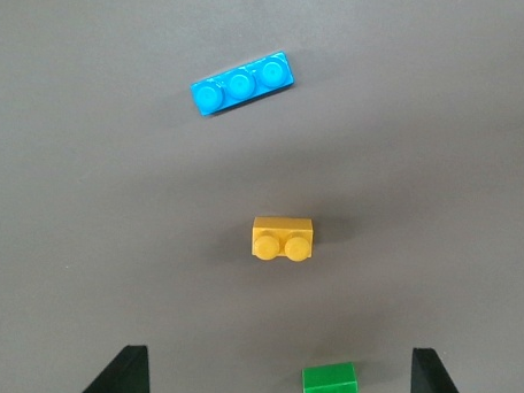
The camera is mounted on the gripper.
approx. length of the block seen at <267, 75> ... 93 mm
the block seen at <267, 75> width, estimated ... 32 mm
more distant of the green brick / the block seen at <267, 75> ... The green brick
